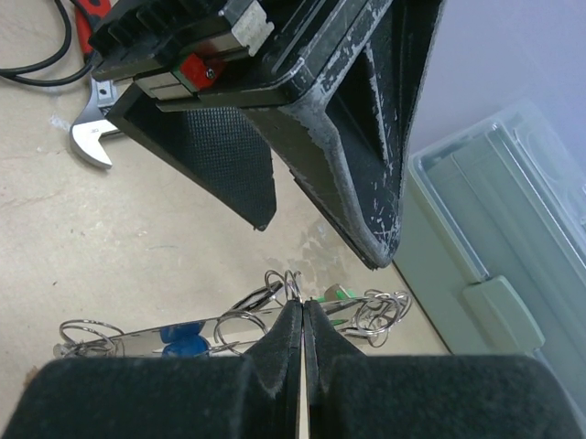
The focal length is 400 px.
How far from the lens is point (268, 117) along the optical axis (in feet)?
0.279

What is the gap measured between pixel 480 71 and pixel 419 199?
0.806 ft

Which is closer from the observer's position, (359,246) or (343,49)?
(343,49)

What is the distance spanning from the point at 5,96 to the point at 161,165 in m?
0.140

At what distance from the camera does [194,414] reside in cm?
3.1

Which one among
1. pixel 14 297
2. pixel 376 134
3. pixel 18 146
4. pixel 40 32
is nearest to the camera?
pixel 376 134

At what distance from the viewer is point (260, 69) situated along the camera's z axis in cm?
8.0

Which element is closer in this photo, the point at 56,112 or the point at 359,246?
the point at 359,246

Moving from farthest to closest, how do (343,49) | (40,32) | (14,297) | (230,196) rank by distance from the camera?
(40,32) > (14,297) > (230,196) > (343,49)

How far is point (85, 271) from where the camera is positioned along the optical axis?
329 mm

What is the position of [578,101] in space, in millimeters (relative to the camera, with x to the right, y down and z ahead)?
(374, -155, 503)

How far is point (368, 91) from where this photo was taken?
0.328 ft

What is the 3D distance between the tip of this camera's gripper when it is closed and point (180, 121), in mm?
80

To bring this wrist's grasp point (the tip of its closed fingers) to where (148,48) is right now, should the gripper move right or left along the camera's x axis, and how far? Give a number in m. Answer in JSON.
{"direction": "left", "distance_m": 0.038}

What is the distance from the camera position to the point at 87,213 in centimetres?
34.9

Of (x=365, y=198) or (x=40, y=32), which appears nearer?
(x=365, y=198)

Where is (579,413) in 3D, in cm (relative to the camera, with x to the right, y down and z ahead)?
(33.3, 22.7, 44.2)

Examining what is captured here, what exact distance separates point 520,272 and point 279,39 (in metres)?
0.453

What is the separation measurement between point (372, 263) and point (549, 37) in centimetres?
53.9

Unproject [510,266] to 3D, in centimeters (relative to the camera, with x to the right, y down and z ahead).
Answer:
(25.0, 5.4, 44.4)

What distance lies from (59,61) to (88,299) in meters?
0.238

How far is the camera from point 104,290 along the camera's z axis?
331 millimetres

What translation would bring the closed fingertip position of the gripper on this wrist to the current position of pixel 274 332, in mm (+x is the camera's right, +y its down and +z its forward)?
(-9, 2, -44)

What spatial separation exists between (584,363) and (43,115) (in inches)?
24.07

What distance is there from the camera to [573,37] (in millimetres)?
485

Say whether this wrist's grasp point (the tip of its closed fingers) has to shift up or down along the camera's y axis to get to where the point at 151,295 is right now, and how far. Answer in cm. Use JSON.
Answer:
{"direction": "down", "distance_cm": 3.9}

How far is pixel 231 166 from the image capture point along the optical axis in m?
0.167
